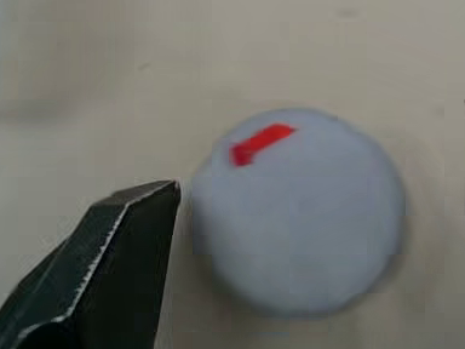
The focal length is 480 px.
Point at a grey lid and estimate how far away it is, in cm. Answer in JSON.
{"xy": [299, 211], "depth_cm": 9.4}
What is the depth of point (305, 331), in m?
0.10
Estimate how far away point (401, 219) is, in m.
0.11
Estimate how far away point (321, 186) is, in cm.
9.6
